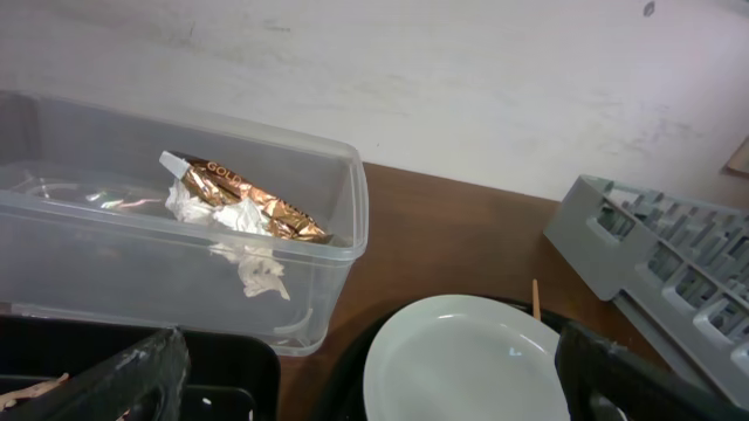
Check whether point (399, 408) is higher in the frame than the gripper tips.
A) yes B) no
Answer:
B)
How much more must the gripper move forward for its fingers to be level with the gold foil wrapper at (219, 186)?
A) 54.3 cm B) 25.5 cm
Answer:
B)
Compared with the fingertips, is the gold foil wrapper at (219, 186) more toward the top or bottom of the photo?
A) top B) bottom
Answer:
A)
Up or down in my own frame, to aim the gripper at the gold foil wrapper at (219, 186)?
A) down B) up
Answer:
A)
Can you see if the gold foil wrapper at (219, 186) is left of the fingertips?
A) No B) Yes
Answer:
B)
